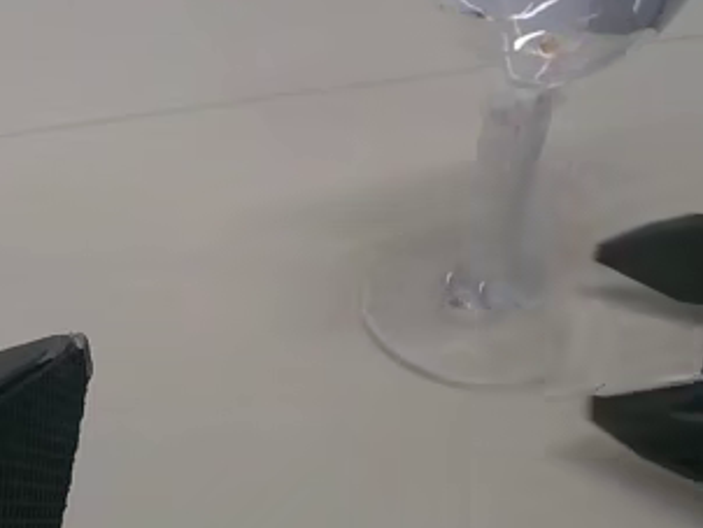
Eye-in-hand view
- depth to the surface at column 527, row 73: 22 centimeters
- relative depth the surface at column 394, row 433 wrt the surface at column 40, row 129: -11 centimeters
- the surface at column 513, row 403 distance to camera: 25 centimeters
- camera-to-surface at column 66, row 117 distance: 36 centimeters
